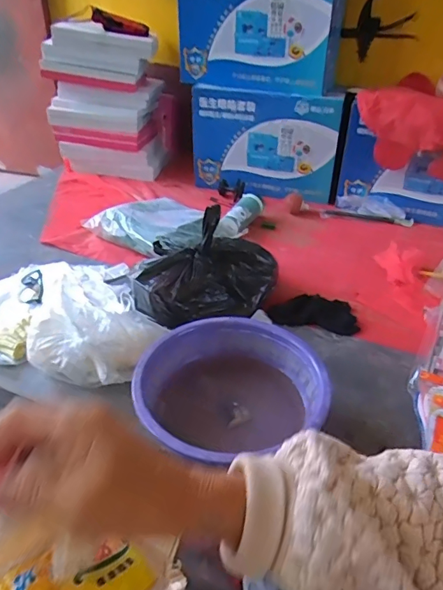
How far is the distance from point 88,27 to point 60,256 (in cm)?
77.4

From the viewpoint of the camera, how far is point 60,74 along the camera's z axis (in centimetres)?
148.2

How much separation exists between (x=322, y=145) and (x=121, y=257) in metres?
0.664

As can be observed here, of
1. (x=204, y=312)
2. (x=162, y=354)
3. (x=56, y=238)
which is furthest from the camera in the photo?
(x=56, y=238)

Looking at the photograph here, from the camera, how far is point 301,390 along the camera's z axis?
758mm

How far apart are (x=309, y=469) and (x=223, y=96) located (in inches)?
50.63

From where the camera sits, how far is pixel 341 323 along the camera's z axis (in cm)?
95.9

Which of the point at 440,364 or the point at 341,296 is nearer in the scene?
the point at 440,364

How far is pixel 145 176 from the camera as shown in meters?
1.583

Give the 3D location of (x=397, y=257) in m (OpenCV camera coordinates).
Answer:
(0.429, -0.091, 1.116)

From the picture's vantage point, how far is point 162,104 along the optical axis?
1.630 meters

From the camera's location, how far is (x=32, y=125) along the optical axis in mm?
1969

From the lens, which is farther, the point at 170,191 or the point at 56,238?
the point at 170,191

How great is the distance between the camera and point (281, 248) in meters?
1.212

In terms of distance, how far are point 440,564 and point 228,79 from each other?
52.57 inches

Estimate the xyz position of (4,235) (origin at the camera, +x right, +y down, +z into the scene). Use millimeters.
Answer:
(-595, -164, 1278)

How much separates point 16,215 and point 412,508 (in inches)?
53.67

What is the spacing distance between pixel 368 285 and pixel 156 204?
2.005ft

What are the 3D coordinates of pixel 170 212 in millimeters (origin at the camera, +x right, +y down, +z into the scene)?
(-139, -226, 1260)

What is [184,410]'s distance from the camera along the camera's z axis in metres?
0.778

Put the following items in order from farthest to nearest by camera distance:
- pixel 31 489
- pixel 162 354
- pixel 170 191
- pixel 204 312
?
pixel 170 191 → pixel 204 312 → pixel 162 354 → pixel 31 489

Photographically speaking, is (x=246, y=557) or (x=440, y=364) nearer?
(x=246, y=557)

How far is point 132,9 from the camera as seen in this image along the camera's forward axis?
153.5 cm
